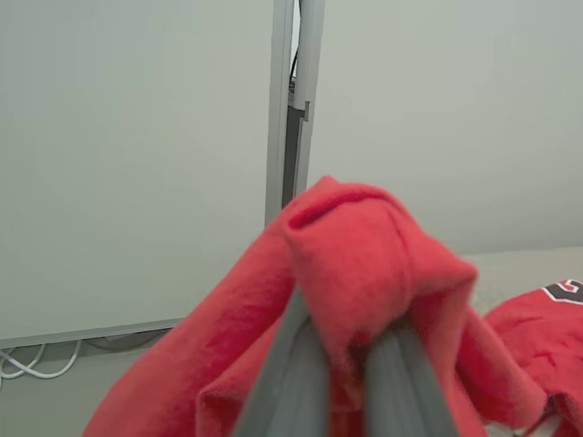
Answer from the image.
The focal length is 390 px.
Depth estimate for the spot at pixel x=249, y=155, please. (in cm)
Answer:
67.7 cm
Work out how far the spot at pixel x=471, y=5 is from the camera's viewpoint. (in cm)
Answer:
63.1 cm
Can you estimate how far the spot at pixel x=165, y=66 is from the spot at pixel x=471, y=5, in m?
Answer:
0.522 m
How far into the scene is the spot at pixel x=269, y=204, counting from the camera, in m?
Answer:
0.724 m
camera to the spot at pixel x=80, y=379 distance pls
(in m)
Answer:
0.753 m
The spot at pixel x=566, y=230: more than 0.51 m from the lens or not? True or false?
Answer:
true
